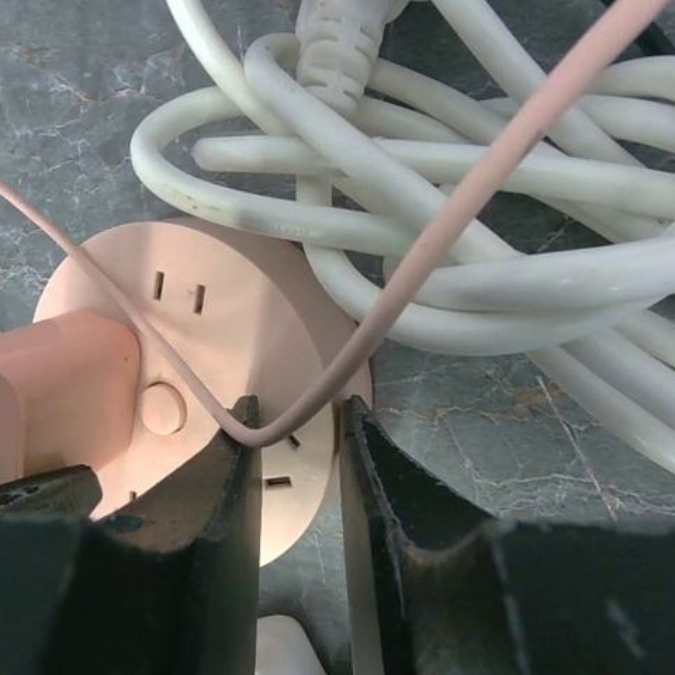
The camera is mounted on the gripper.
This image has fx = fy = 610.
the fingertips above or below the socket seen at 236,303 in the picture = below
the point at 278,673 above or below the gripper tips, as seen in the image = below
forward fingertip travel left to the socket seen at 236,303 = 0.02 m
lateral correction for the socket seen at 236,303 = left
